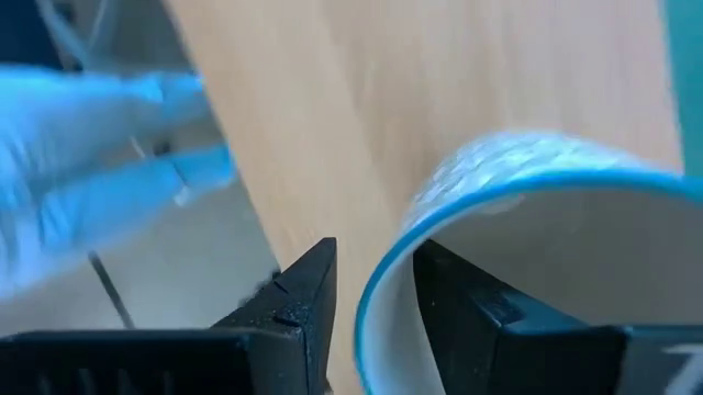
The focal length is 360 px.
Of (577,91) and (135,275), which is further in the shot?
(135,275)

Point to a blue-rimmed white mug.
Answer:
(516,219)

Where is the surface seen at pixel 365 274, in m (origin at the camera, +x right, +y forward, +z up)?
(0.009, 0.199, -0.043)

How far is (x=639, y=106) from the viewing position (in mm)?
143

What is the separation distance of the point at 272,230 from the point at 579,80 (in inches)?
6.53

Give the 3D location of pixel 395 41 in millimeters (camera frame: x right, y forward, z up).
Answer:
(21, 157, 69)

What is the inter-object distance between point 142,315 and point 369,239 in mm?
2121

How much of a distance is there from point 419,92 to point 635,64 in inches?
3.33

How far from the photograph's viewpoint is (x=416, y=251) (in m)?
0.10

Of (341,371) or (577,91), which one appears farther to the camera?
(341,371)

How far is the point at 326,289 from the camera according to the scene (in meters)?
0.08

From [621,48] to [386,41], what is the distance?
94 mm

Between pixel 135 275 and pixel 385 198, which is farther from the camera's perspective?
pixel 135 275

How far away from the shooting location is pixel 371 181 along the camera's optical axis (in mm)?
181

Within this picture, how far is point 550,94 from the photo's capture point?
15.2 centimetres

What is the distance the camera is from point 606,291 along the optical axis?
132 millimetres

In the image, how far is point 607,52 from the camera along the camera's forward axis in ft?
0.46

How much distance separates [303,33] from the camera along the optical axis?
0.17 meters
